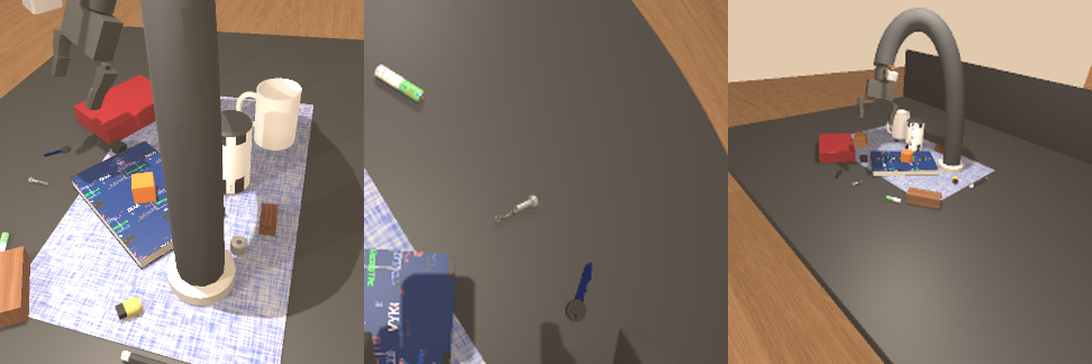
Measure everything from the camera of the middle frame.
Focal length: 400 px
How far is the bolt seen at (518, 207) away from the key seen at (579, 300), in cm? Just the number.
9

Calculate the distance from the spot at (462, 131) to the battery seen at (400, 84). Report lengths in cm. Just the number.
6

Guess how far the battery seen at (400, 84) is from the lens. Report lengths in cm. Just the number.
31

